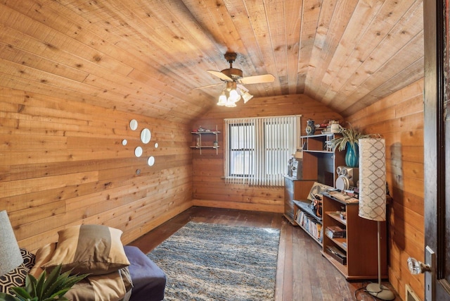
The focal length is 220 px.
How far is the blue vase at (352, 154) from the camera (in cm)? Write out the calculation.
Endpoints: (352, 143), (351, 167)
Actual size ≈ 31.4 cm
Apparent size = √((352 − 351)² + (167 − 143)²) = 24 px
Distance from the camera = focal length × actual size / apparent size = 220 × 31.4 / 24 = 287.8 cm
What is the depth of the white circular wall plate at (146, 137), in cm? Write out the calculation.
Endpoints: (145, 128), (145, 144)
Actual size ≈ 27.0 cm
Apparent size = 144 − 128 = 16 px
Distance from the camera = focal length × actual size / apparent size = 220 × 27.0 / 16 = 371.2 cm
